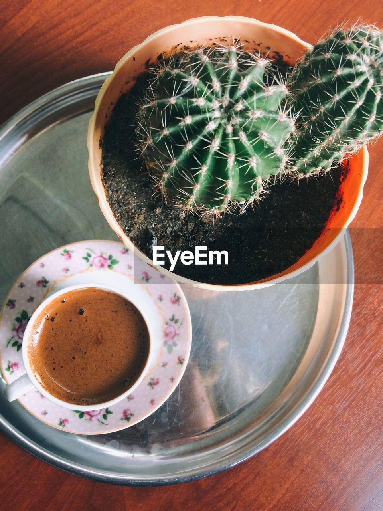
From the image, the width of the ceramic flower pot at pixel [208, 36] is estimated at 142 mm.
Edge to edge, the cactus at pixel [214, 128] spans 75 mm.
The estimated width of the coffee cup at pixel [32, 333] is 68 mm.
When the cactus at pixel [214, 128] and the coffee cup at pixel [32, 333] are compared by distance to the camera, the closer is the cactus.
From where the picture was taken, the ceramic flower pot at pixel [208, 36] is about 285 mm away.
